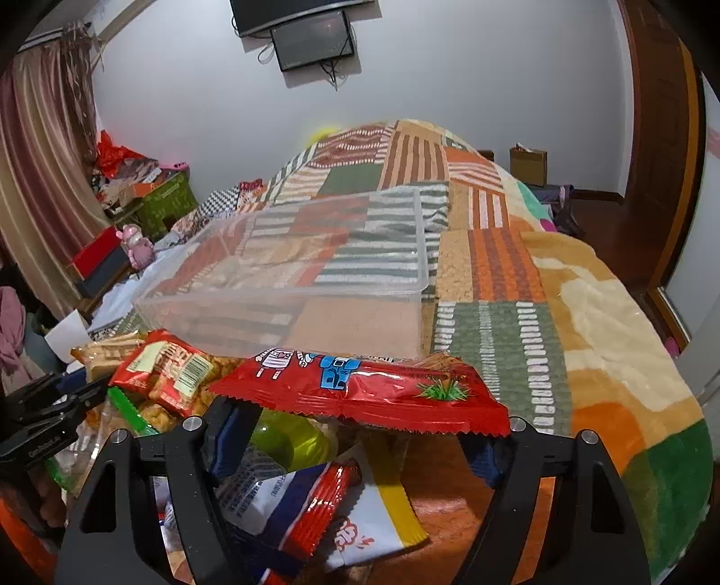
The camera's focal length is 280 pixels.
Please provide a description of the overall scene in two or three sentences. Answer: The photograph shows an indoor room with pale walls, a curtain on the left, a wooden door on the right and a dark screen mounted high on the far wall. A multicoloured patchwork cover is spread across the middle of the view, with a clear plastic container resting on it. In the foreground, a black gripper is positioned among several brightly coloured packets.
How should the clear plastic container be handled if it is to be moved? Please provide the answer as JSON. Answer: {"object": "clear plastic container", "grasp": "hold it by the rim or a side wall", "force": "gentle, to avoid bending or cracking the plastic", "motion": "lift slowly and keep it level"}
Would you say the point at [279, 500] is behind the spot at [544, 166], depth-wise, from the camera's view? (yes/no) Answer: No
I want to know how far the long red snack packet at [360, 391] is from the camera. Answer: 80 millimeters
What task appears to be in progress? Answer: Picking up packaged snacks
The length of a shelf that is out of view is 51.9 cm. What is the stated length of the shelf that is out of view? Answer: The stated length of the shelf is 51.9 cm.
